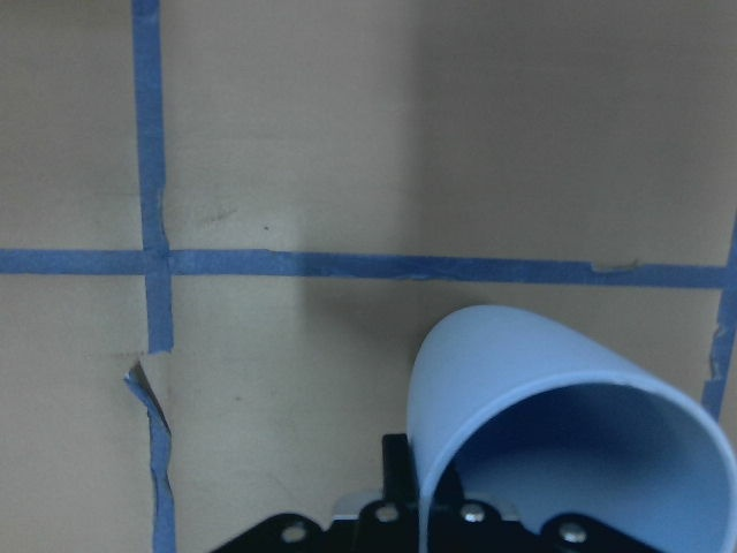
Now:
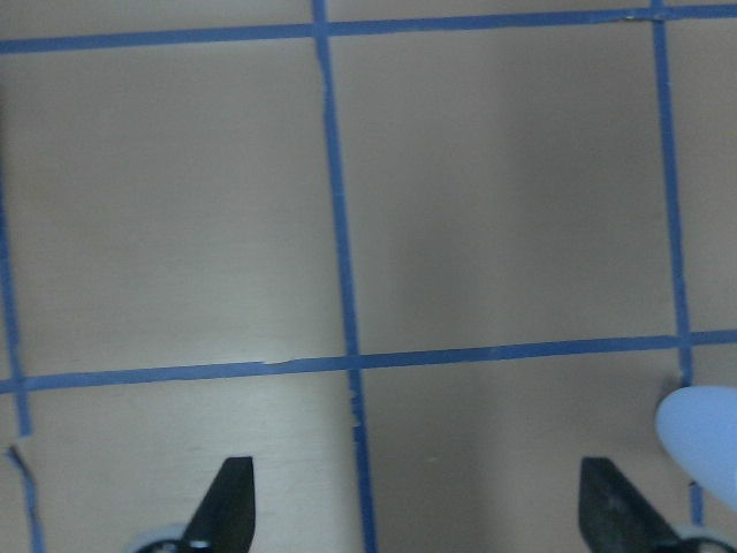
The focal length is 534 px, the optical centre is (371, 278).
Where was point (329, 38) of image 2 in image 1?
out of view
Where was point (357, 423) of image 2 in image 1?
[718, 374]
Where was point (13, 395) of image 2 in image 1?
[144, 279]
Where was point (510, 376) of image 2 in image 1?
out of view
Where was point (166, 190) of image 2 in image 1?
out of view
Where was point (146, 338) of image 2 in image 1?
[398, 199]
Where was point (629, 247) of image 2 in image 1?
out of view
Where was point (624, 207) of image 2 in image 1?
out of view
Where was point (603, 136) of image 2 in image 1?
out of view
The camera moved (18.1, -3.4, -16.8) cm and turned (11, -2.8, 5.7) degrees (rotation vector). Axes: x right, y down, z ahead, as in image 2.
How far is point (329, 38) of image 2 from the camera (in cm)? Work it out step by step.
Match in image 1: out of view, so can't triangulate
Estimated depth ≈ 38.3 cm
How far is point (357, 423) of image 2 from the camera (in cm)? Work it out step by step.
Match in image 1: (718, 374)
Lens distortion: small
Corrected for the turn = (718, 374) rotated by (-11, 2.8, -5.7) degrees = (789, 450)
Parallax in x = 789 - 357 = 432 px
Pixels from centre = 789 - 371 = 418 px
Depth = (focal length · move right - pixels from centre · move ahead) / parallax = (534 · 18.1 - 418 · (-16.8)) / 432 = (9665.4 - (-7022.4)) / 432 = 16687.8 / 432 = 38.6 cm
